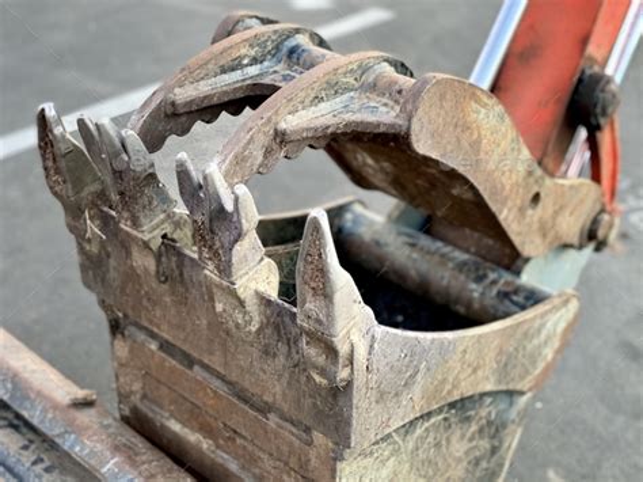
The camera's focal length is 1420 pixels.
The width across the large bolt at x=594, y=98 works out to 6 cm.
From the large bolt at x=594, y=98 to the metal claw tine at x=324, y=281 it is 73 cm.
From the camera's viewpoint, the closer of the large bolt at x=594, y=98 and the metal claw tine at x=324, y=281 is the metal claw tine.
